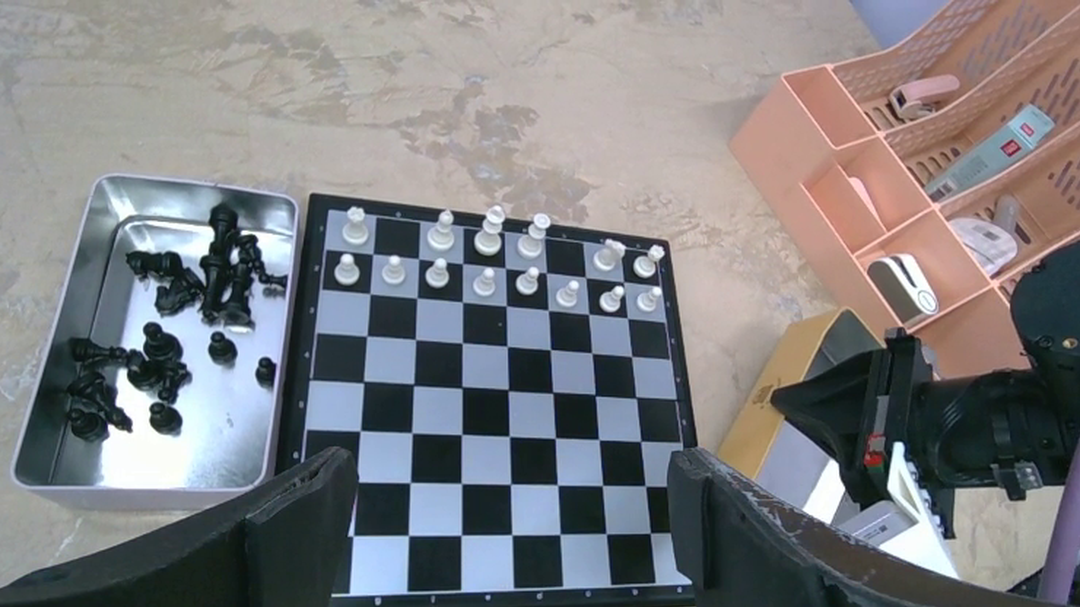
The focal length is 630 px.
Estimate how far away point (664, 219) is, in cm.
55.1
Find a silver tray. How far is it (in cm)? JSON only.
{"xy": [145, 470], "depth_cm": 35.6}
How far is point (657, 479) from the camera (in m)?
0.433
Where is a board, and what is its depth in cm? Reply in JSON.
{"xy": [502, 400], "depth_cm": 42.1}
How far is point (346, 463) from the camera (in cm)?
13.9
